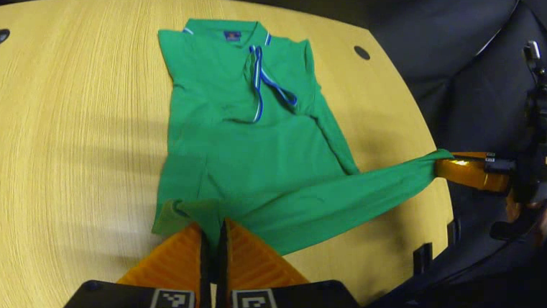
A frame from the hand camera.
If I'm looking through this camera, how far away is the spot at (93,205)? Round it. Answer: 7 inches
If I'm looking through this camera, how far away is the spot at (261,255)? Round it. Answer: 4 inches
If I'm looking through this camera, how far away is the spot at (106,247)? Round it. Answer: 7 inches
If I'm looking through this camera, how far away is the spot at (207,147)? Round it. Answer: 10 inches
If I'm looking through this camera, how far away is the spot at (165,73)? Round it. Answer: 11 inches
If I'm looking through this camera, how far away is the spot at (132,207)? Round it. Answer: 8 inches
